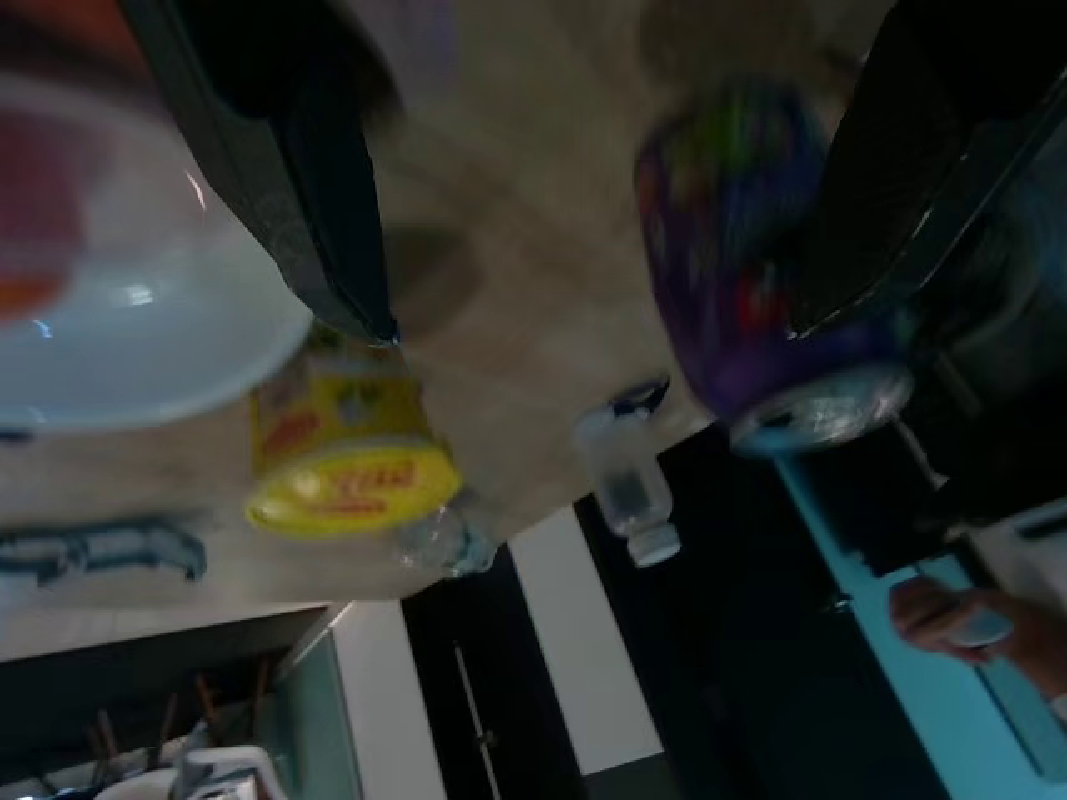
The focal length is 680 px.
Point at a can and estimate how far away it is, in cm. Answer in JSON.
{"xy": [350, 459], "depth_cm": 26.4}
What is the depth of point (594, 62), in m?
0.267
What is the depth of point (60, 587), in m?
0.511
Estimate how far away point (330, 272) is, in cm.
8.1
